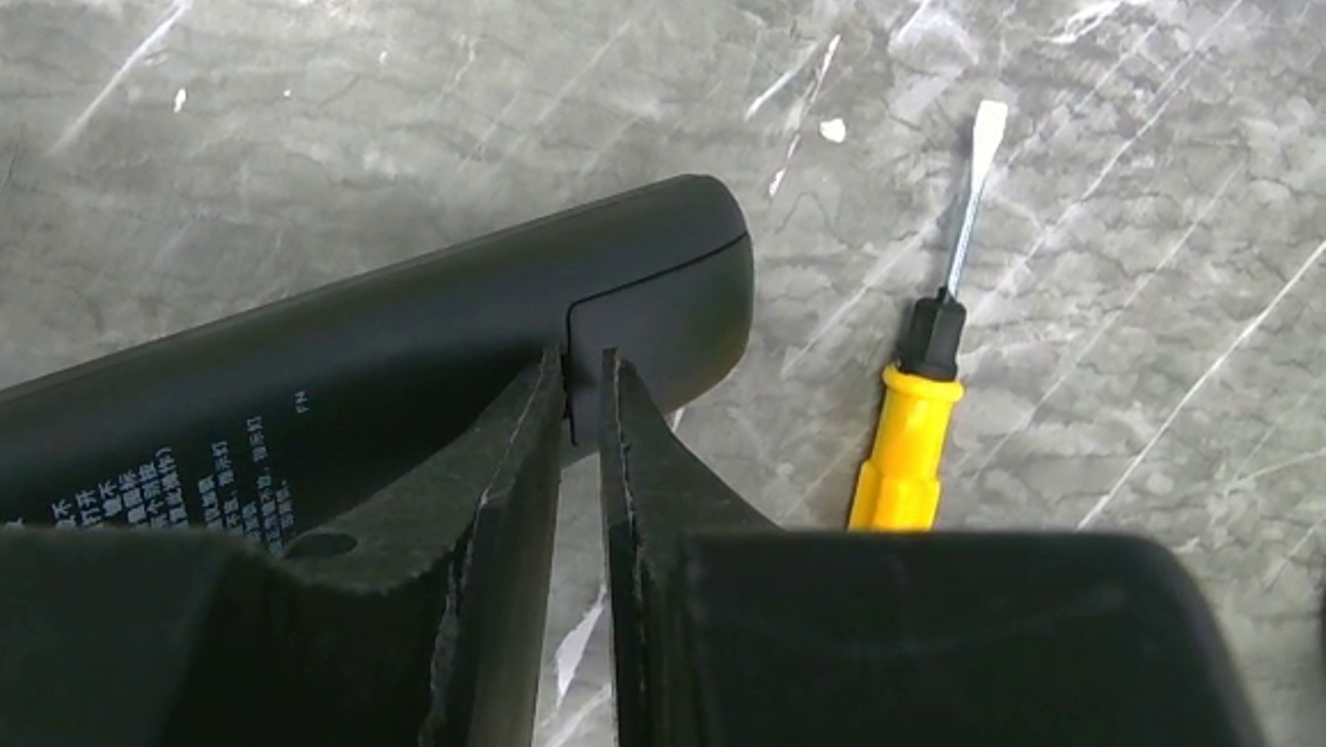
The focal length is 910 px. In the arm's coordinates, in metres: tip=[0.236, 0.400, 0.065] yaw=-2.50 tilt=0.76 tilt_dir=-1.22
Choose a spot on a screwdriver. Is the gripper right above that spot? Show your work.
Screwdriver: at (896, 500)
Going straight down, the gripper lands at: (571, 373)
Error right in the image ≈ 0.089 m
Error up in the image ≈ -0.049 m
Image right, in the arm's axes = (cos(yaw), sin(yaw)) = (cos(-2.50), sin(-2.50)) = (-0.801, -0.598)
Image up, in the arm's axes = (-sin(yaw), cos(yaw)) = (0.598, -0.801)
Move = error right × image right + error up × image up = 0.089 × (-0.801, -0.598) + (-0.049) × (0.598, -0.801) = (-0.101, -0.014) m
Goal = tip + move = (0.236, 0.400) + (-0.101, -0.014) = (0.135, 0.386) m
Length of the move = √((-0.101)² + (-0.014)²) = 0.102 m
Lined up (within 0.02 m)? 0.102 ≥ 0.02, so no
